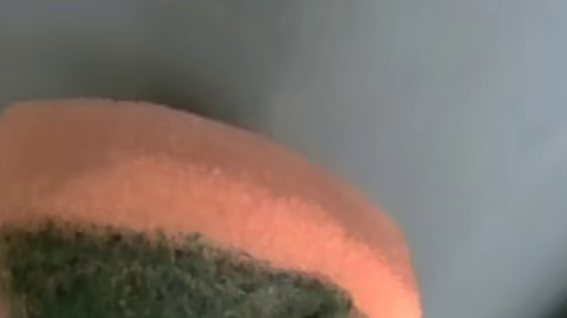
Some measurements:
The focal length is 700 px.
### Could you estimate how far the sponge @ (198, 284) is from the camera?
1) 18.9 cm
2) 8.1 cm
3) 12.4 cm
2) 8.1 cm

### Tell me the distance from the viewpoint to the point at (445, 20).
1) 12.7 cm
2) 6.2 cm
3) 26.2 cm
1) 12.7 cm

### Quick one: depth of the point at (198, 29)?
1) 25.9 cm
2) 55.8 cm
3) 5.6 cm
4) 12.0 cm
4) 12.0 cm

